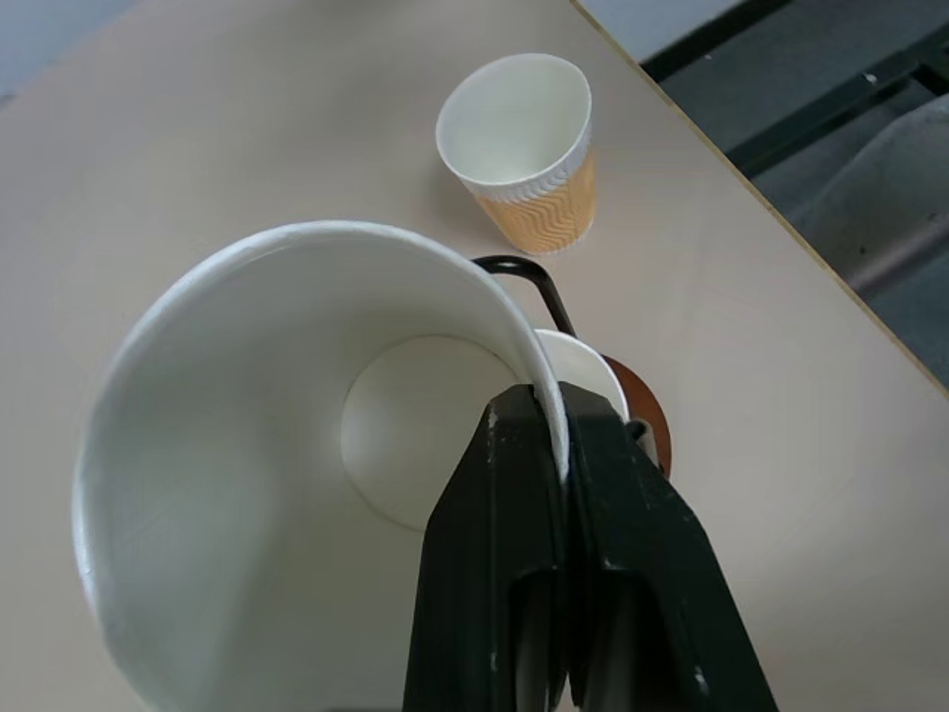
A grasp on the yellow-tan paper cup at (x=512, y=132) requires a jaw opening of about 7.0 centimetres.
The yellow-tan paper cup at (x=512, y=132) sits 29.5 centimetres from the camera.
